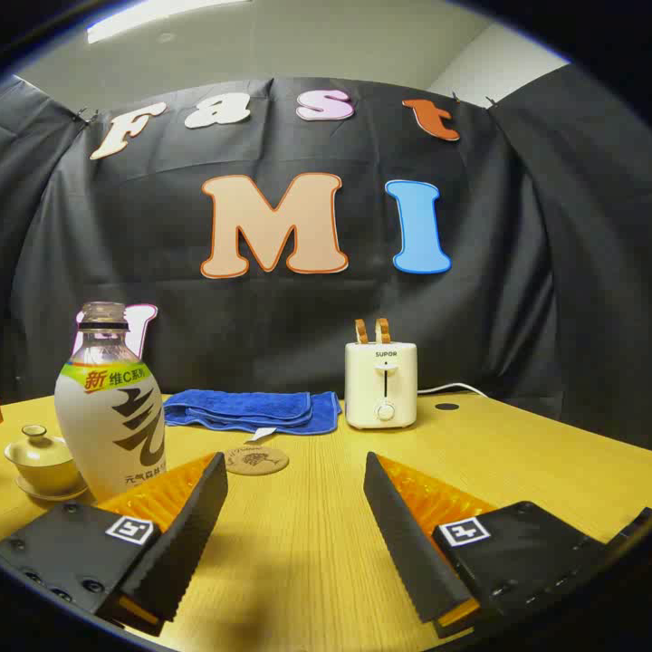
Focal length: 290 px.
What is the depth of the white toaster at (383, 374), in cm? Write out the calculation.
Real size ≈ 11.2 cm
Endpoints: (345, 374), (417, 374)
Size in the image = 417 − 345 = 72 px
Distance = focal length × real size ÷ size in the image = 290 × 11.2 ÷ 72 = 45.1 cm
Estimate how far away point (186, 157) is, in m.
0.65
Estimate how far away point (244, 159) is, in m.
0.64
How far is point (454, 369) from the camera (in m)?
0.61
